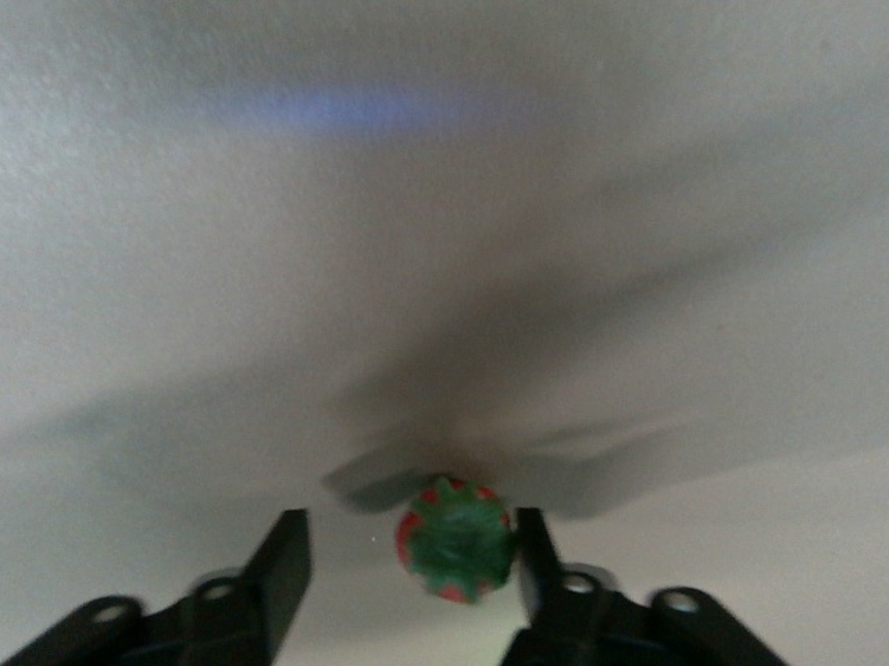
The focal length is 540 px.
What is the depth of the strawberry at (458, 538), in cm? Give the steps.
True size ≈ 3.2 cm
Edge pixels: (417, 497), (503, 584)
Size in pixels = √((503 - 417)² + (584 - 497)²) = 122 px
Distance = focal length · true size / size in pixels = 540 · 3.2 / 122 = 14.2 cm
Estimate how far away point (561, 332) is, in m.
0.123
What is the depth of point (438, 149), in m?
0.097
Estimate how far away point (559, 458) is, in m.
0.146
